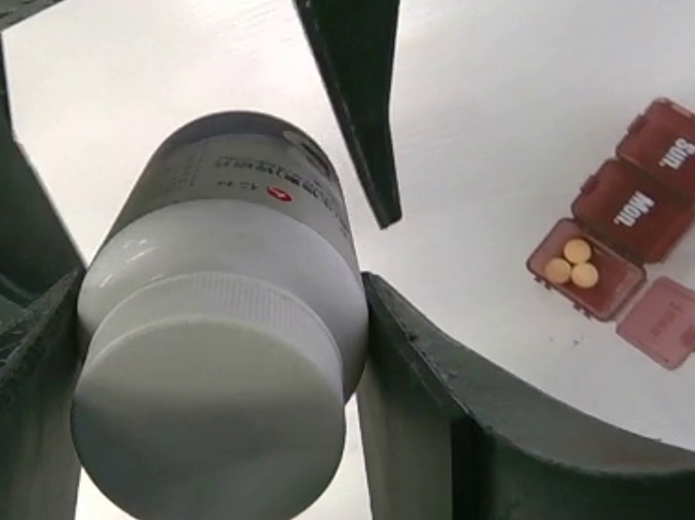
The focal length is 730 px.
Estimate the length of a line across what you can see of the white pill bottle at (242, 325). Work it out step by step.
True size ≈ 4.6 cm
Edges: (80, 315), (365, 334)
Size in pixels = √((365 − 80)² + (334 − 315)²) = 286 px
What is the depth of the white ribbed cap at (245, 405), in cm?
10.1
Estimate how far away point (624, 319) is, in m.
0.28
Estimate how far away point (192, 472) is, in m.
0.10
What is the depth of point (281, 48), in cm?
37.0
